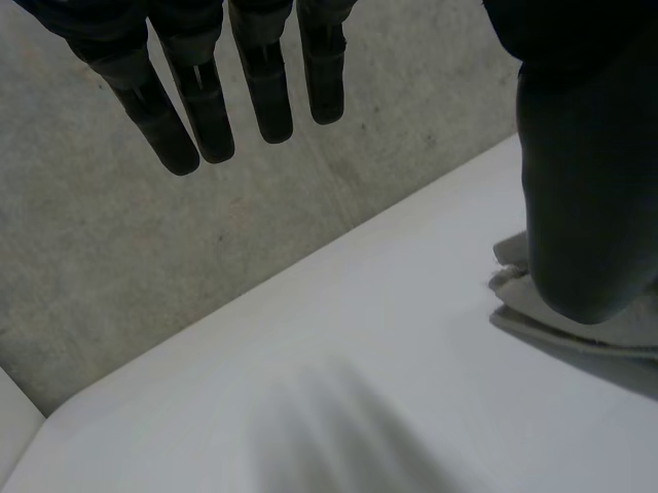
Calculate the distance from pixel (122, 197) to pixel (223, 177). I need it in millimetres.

152 mm

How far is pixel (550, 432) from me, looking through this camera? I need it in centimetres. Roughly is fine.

21 cm

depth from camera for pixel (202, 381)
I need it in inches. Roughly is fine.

18 in

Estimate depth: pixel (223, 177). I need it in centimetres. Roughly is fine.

65 cm

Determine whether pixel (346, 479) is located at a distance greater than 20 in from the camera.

no

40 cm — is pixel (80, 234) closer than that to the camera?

no

